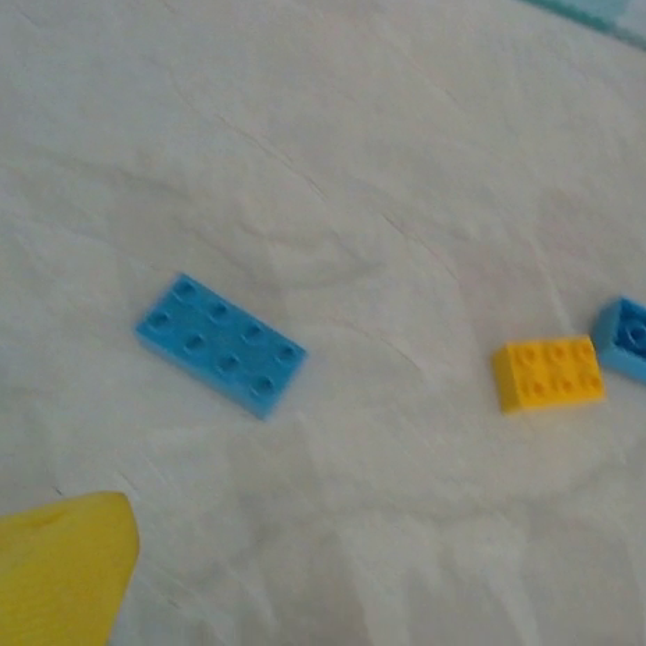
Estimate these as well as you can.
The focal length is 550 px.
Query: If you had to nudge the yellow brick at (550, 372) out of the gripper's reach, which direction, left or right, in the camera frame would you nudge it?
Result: right
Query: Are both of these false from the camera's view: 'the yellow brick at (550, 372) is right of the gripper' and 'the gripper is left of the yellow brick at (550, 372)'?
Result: no
